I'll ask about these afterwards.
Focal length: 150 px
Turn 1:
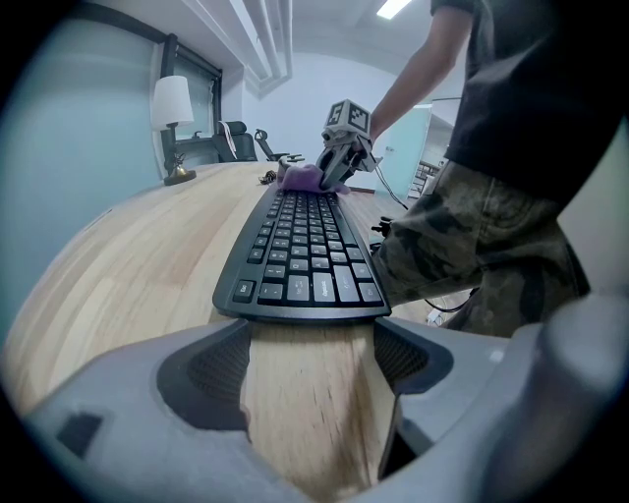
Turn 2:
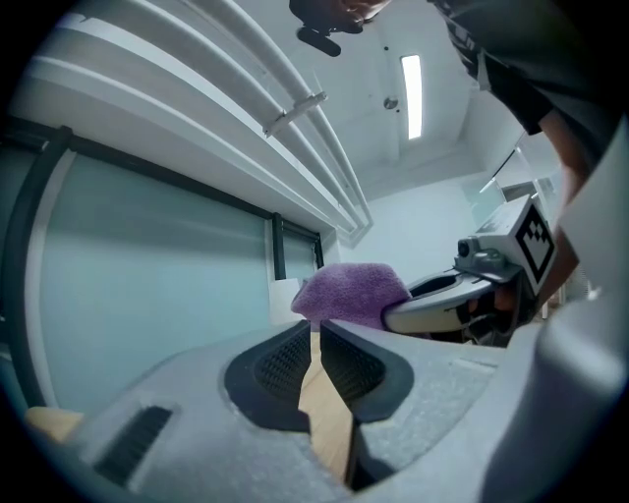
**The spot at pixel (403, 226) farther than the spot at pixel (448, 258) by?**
From the viewpoint, the spot at pixel (403, 226) is farther than the spot at pixel (448, 258) by approximately 51.0 centimetres.

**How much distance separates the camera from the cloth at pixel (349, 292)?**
The cloth at pixel (349, 292) appears at a camera distance of 13.5 centimetres.

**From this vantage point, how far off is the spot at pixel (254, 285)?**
The distance from the camera to the spot at pixel (254, 285) is 109.2 centimetres.

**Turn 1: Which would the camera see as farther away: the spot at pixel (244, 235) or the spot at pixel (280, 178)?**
In terms of distance to the camera, between the spot at pixel (244, 235) and the spot at pixel (280, 178) the larger belongs to the spot at pixel (280, 178).

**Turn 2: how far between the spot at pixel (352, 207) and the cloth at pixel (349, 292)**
The real-world distance between the spot at pixel (352, 207) and the cloth at pixel (349, 292) is approximately 206.6 centimetres.

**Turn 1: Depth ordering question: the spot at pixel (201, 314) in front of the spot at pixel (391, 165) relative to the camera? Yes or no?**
Yes

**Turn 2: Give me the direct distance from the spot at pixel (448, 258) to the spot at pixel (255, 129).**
As the crow flies, the spot at pixel (448, 258) to the spot at pixel (255, 129) is 308.3 centimetres.

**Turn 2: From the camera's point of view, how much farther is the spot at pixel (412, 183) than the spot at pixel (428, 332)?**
Relative to the spot at pixel (428, 332), the spot at pixel (412, 183) is further back by 245.5 centimetres.

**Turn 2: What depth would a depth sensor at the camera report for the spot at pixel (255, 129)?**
Measured from the camera, the spot at pixel (255, 129) is 70.8 centimetres away.

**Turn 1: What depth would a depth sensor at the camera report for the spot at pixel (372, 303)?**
Along the camera's viewing axis, the spot at pixel (372, 303) is 11.1 centimetres out.

